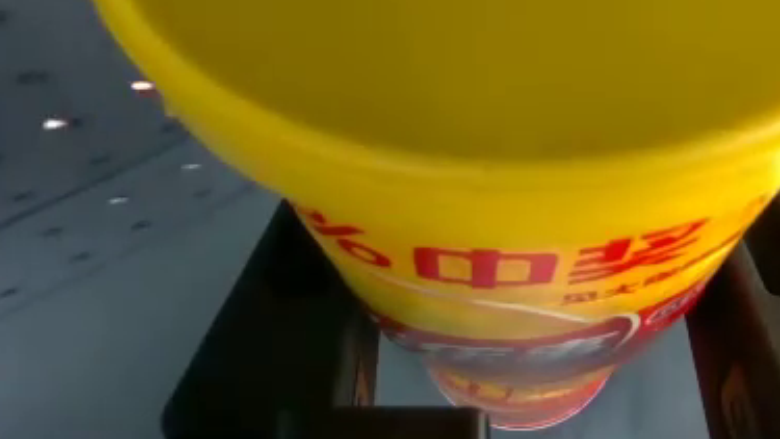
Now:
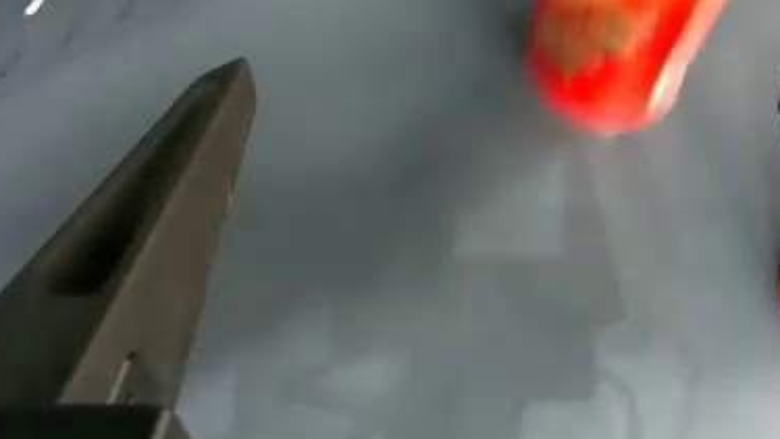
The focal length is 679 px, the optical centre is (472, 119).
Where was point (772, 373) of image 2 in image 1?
out of view
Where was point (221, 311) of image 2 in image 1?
out of view
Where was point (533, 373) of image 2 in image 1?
out of view
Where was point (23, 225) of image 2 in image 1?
out of view
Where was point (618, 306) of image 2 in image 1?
out of view
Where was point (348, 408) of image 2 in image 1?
out of view
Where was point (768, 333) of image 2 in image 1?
out of view
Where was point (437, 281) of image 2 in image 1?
out of view
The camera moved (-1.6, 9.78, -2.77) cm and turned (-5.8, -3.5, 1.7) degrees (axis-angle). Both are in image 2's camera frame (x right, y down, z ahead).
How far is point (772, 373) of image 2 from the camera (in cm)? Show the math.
Same point in image 1: out of view, so can't triangulate
Depth by eye ≈ 22.2 cm
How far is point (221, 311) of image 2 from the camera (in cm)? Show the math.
Same point in image 1: out of view, so can't triangulate
Depth by eye ≈ 23.3 cm
